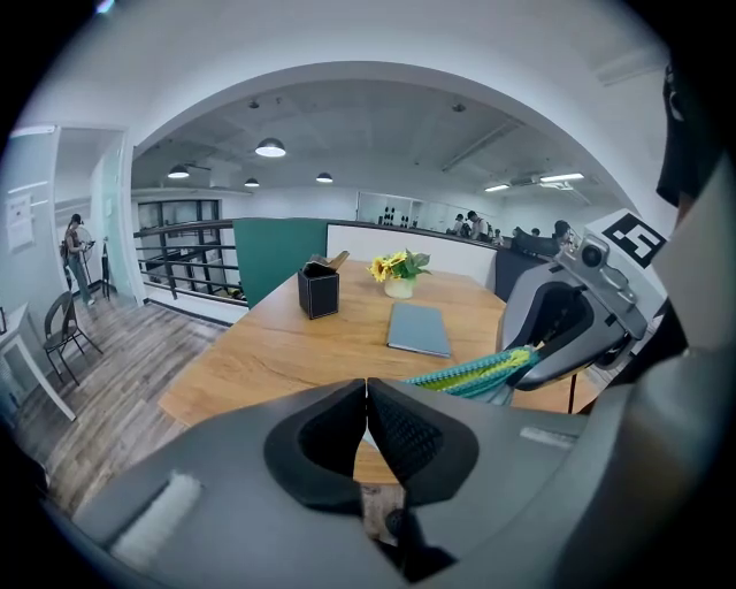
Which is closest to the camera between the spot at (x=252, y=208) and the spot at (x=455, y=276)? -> The spot at (x=455, y=276) sits closer.
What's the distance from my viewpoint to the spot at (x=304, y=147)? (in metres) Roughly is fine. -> I'd say 3.8 m.
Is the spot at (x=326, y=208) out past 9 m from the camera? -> nope
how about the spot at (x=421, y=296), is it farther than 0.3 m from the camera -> yep
